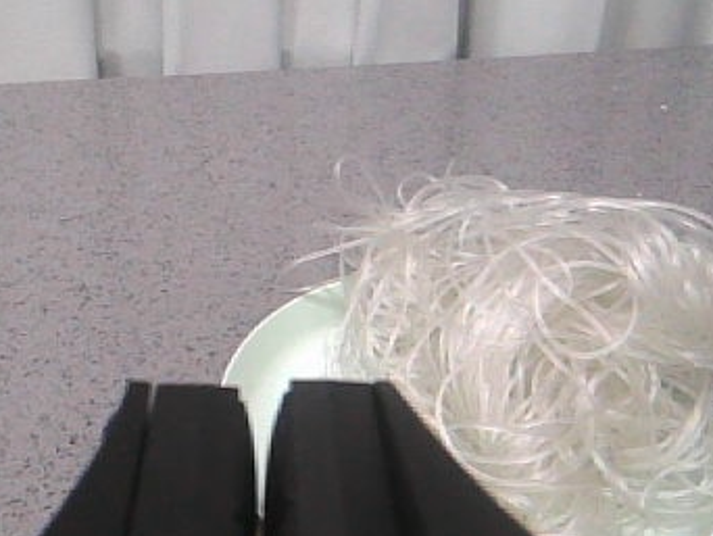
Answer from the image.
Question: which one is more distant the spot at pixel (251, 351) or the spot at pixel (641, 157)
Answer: the spot at pixel (641, 157)

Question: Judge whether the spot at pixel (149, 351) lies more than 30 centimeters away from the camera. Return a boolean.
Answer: true

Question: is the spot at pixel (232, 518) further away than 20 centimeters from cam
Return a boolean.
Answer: false

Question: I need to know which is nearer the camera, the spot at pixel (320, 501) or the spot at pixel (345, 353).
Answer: the spot at pixel (320, 501)

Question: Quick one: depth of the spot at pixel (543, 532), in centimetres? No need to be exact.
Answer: 33 centimeters

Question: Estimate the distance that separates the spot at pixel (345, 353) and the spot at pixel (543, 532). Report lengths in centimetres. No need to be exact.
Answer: 13 centimeters

